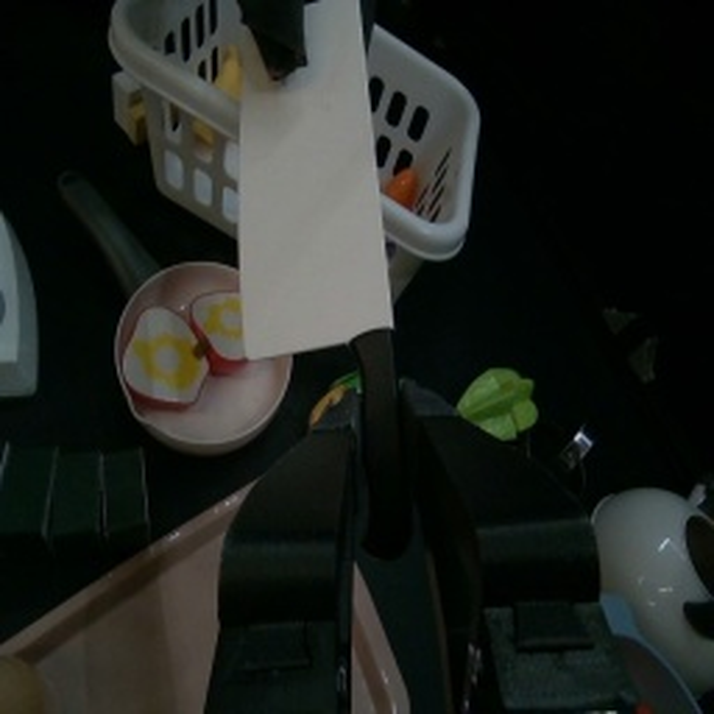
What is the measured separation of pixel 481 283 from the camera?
0.484m

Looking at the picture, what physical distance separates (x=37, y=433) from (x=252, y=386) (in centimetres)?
13.3

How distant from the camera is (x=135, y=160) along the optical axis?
39.4cm

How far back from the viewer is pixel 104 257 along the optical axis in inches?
12.54

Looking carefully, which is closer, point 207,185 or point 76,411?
point 76,411

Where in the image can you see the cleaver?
(316, 213)

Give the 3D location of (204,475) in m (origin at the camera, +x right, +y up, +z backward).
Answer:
(-0.101, -0.059, -0.287)

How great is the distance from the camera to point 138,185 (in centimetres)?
38.2

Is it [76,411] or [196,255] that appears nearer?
[76,411]

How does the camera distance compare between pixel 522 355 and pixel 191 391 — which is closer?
pixel 191 391

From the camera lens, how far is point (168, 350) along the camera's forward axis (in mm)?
293

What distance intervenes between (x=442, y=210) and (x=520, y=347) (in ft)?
0.533

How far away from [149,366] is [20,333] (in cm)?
7.9

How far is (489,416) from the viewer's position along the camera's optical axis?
363 millimetres

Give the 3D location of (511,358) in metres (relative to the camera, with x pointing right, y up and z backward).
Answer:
(0.154, -0.003, -0.442)

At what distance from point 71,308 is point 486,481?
1.073 feet

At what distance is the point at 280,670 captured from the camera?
0.067 m

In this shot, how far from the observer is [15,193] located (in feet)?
1.115
